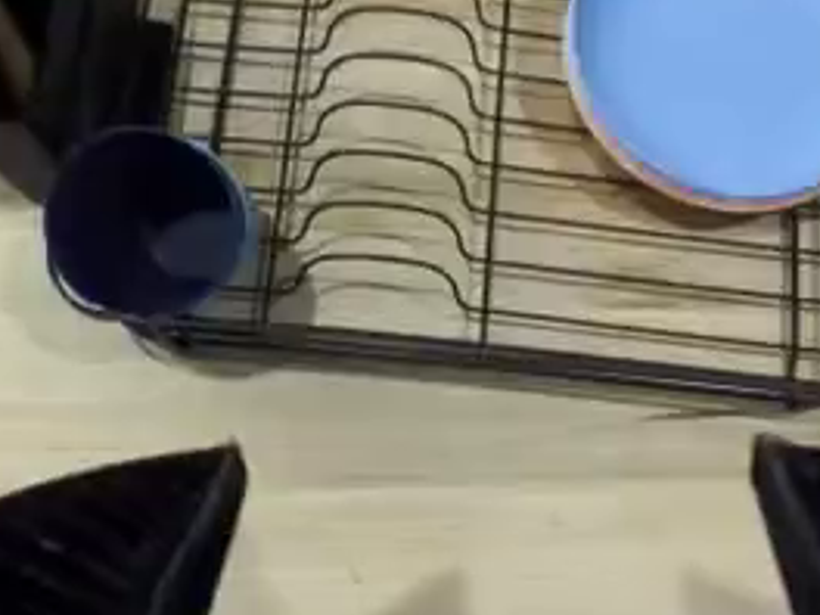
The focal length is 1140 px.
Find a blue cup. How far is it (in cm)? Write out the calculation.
Pixel: (147, 215)
Edges: (149, 128), (149, 321)
Apparent size = 321 - 128 = 193 px
Actual size ~ 8.5 cm
Depth = focal length * actual size / apparent size = 1140 * 8.5 / 193 = 50.2 cm
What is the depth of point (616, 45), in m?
0.594
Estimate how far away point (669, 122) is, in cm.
58.7
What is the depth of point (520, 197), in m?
0.608
